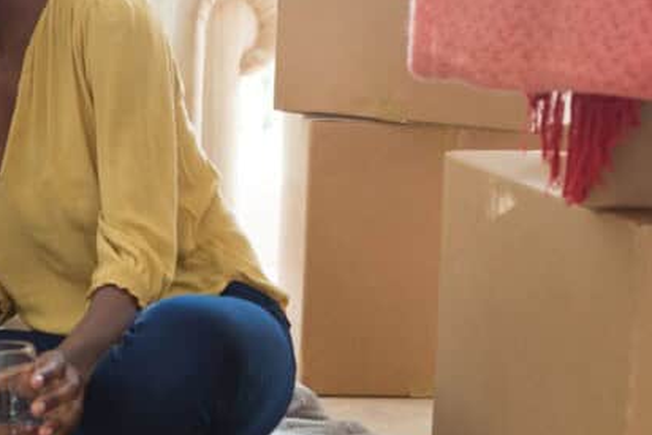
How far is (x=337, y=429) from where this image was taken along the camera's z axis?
6.66 feet

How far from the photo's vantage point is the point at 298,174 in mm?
2337

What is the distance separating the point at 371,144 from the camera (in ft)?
7.40

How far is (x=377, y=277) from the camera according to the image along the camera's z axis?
2.27m

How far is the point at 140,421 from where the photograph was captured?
1.60 m

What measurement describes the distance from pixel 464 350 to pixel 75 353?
0.46 metres

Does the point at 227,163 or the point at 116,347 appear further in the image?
the point at 227,163

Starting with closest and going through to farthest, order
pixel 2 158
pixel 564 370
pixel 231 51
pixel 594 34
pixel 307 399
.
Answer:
pixel 594 34 → pixel 564 370 → pixel 2 158 → pixel 307 399 → pixel 231 51

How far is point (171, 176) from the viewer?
1572 mm

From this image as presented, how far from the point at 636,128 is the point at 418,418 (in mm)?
957

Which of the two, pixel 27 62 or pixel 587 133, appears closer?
pixel 587 133

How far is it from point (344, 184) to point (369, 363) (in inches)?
10.6

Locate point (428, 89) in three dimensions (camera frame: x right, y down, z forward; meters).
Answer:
(0.15, -0.18, 2.24)

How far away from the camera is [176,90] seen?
5.34 feet

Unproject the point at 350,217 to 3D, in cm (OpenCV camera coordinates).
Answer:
(4, 0, 227)

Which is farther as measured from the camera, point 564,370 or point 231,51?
point 231,51

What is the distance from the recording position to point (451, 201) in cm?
174

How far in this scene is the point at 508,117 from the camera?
2.20 metres

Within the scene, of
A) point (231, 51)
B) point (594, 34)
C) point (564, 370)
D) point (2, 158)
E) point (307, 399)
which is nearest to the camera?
point (594, 34)

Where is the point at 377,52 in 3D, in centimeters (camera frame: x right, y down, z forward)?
(7, -24, 226)

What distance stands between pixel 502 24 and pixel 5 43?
2.16 feet

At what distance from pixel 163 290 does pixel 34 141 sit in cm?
22

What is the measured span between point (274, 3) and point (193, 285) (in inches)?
44.0
